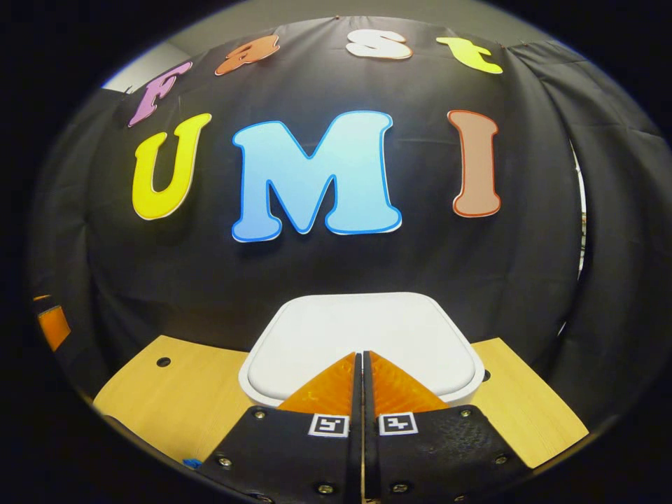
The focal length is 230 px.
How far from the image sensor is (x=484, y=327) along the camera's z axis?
49.0cm

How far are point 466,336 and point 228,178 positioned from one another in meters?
0.746

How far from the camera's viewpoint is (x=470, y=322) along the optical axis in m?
0.488

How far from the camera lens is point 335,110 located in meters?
0.384

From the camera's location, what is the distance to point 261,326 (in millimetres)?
504

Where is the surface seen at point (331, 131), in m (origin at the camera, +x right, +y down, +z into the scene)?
(-0.016, -0.272, 0.385)

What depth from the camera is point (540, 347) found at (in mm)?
421

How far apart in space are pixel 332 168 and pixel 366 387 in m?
0.399

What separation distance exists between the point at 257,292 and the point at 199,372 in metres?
0.322

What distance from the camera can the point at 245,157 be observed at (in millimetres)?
407

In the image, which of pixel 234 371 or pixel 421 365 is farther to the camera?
pixel 234 371

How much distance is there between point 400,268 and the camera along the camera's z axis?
0.452 m

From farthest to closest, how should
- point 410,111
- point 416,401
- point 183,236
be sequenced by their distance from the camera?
point 183,236, point 410,111, point 416,401

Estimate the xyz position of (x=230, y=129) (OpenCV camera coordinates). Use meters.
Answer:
(-0.254, -0.319, 0.402)

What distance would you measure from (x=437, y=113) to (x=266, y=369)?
0.576 metres

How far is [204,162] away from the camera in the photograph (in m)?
0.414

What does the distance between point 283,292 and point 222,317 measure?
0.201 meters

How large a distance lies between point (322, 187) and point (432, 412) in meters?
0.410

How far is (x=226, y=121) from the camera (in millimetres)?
398

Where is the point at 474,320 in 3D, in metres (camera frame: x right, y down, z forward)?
(0.365, 0.210, 0.487)

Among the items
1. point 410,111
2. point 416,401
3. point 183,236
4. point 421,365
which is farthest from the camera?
point 183,236

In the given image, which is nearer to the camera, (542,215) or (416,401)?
(416,401)
